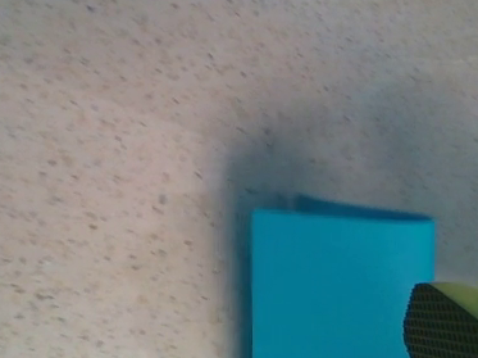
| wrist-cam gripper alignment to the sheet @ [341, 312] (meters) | right: 0.083; down: 0.124 |
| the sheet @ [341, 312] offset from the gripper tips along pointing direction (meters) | 0.109 |
